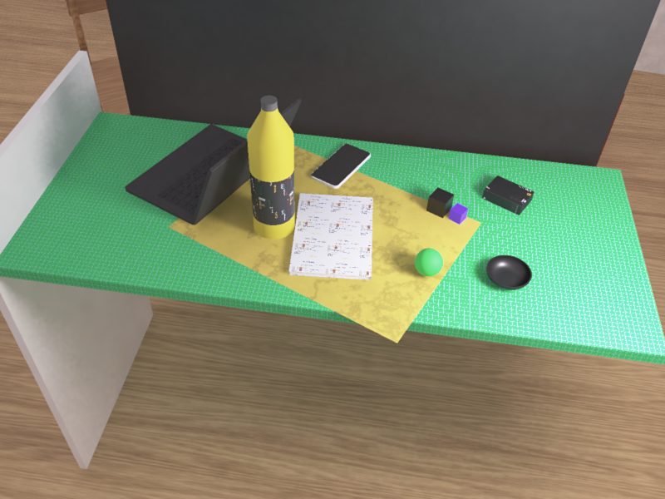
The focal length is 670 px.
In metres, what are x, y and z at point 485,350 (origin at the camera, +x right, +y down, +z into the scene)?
(0.517, 0.341, 2.247)

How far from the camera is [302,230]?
55.34 inches

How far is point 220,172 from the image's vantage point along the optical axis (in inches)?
51.77

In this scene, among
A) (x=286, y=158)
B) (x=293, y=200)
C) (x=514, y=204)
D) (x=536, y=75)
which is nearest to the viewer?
(x=286, y=158)

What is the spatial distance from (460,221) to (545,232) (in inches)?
7.34

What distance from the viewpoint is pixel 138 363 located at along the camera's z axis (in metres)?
2.165

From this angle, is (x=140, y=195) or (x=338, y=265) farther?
(x=140, y=195)

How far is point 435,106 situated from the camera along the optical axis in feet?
5.862

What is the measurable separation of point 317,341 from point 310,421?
303 mm

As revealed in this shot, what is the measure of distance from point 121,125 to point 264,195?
1.853 ft

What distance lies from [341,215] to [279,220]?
14.9 centimetres

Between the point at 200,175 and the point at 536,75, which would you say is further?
the point at 536,75

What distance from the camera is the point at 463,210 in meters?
1.439

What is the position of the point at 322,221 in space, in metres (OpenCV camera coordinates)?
(-0.022, -0.060, 1.427)

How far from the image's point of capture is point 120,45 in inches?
70.65

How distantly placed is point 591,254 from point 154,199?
0.943 m

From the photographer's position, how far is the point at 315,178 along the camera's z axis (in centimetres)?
153.5

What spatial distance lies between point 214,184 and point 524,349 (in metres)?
1.362

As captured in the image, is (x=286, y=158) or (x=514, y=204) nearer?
(x=286, y=158)

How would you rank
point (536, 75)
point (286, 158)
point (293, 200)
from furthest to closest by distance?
1. point (536, 75)
2. point (293, 200)
3. point (286, 158)

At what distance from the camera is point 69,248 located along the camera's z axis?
1.363 metres

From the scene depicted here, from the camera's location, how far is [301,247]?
1.371 m

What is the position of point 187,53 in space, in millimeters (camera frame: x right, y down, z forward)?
(-388, -524, 1783)
